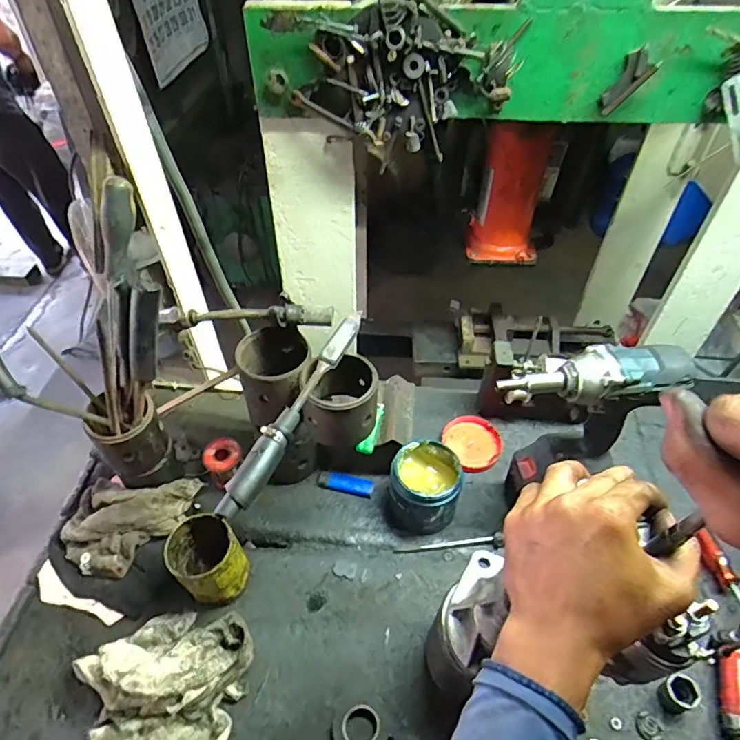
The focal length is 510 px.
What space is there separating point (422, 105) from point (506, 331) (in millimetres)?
621

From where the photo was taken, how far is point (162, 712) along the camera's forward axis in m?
0.54

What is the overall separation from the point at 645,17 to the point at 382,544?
725 millimetres

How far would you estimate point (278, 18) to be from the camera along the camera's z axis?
596mm

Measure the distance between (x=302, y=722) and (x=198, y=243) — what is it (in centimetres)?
58.6

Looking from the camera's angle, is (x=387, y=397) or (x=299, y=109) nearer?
(x=299, y=109)

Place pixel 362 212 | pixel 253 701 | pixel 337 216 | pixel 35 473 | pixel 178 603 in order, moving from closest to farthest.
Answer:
pixel 253 701, pixel 178 603, pixel 337 216, pixel 362 212, pixel 35 473

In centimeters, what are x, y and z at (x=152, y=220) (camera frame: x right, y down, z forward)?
(-25.8, -17.7, 60.7)

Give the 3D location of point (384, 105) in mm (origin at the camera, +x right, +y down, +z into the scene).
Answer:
(19, -335, 648)

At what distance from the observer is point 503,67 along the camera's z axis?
617 mm

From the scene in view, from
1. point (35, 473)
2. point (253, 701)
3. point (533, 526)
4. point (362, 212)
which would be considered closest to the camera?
point (533, 526)

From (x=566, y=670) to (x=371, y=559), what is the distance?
0.42 metres

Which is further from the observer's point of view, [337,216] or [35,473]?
[35,473]

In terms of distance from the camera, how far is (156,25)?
7.075ft

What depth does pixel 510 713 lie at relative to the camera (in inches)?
11.07

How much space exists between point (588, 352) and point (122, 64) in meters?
0.55

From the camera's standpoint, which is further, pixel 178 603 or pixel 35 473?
pixel 35 473

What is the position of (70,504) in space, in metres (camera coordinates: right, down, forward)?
(-0.424, 0.190, 0.725)

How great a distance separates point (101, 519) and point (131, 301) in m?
0.33

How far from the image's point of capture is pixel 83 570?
65.8 centimetres

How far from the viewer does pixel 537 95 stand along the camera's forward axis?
655mm

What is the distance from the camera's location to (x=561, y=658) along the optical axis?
28.8 centimetres

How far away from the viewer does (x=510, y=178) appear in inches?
34.99
